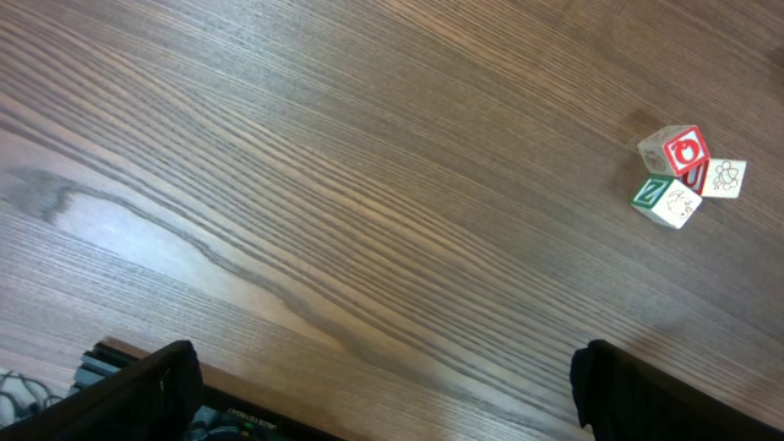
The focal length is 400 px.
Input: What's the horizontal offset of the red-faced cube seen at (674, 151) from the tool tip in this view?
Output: Estimate: 21.5 centimetres right.
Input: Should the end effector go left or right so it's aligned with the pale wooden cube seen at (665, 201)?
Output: From what I can see, right.
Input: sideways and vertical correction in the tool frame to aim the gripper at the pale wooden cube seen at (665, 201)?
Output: It's 21.3 centimetres right and 5.0 centimetres down in the gripper's frame.
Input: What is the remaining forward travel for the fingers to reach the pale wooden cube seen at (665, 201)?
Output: About 21.3 centimetres along the axis.
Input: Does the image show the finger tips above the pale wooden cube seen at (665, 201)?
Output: No.
